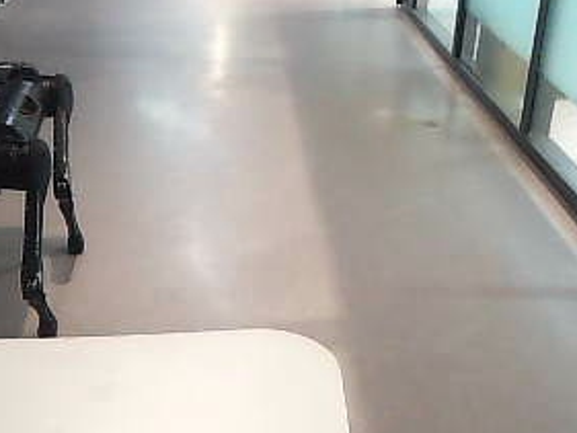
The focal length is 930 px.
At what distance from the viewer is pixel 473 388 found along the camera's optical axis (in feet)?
6.046

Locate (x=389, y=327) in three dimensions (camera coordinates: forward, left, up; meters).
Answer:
(2.065, -0.223, -0.245)

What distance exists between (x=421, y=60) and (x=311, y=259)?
88.11 inches

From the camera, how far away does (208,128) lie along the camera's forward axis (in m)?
3.378

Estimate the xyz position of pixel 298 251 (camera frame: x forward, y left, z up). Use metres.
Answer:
(2.425, -0.027, -0.091)

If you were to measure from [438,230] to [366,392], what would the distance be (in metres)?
0.876

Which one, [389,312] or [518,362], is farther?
[389,312]

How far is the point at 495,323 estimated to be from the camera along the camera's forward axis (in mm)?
2108

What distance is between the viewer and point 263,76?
4.066 m

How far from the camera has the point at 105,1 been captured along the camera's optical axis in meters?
5.411

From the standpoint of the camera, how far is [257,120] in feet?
11.492

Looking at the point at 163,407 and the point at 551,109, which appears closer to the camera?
the point at 163,407

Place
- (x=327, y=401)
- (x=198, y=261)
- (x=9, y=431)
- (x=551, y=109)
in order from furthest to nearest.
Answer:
1. (x=551, y=109)
2. (x=198, y=261)
3. (x=327, y=401)
4. (x=9, y=431)

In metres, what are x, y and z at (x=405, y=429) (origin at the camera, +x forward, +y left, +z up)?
(1.700, -0.216, -0.392)

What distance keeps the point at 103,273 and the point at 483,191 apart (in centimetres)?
122.8

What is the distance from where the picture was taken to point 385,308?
7.049ft

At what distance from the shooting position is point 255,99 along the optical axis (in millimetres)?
3733

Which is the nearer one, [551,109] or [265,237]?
[265,237]

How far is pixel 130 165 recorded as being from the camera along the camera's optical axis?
9.856 feet

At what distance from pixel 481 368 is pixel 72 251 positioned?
3.519ft

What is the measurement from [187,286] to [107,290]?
0.191 meters

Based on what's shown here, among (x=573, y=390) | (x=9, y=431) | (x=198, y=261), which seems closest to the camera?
(x=9, y=431)

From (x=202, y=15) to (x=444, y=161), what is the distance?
2447mm
